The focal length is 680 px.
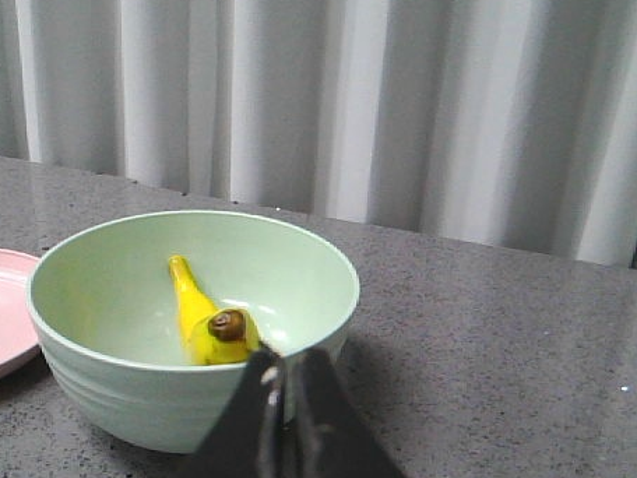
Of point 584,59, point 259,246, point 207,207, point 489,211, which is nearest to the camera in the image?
point 259,246

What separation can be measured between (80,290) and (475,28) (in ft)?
1.467

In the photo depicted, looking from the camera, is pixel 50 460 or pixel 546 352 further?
pixel 546 352

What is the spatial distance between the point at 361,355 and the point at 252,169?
312 mm

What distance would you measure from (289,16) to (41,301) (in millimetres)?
424

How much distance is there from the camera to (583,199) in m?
0.694

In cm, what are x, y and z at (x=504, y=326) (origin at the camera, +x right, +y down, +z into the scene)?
(15.3, 7.1, 57.6)

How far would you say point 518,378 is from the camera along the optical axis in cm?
51.1

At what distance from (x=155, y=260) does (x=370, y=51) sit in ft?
1.066

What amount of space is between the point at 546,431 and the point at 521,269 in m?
0.242

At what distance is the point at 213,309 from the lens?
1.528ft

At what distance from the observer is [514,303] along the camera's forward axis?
612 millimetres

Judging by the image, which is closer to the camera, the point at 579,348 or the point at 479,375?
the point at 479,375

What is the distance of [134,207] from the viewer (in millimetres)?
737

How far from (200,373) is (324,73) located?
466 millimetres

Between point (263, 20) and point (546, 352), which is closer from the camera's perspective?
point (546, 352)

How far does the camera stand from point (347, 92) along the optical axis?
712mm

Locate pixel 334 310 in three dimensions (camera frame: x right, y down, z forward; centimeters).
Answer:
(1.0, 4.5, 42.9)

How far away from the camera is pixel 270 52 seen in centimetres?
70.6

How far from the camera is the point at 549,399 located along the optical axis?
0.493 m

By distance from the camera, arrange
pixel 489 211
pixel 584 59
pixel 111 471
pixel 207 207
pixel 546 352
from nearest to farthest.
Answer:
pixel 111 471, pixel 546 352, pixel 584 59, pixel 489 211, pixel 207 207

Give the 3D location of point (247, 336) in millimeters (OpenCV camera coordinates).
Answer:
(-35, 48, 339)

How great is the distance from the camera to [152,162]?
0.799 m
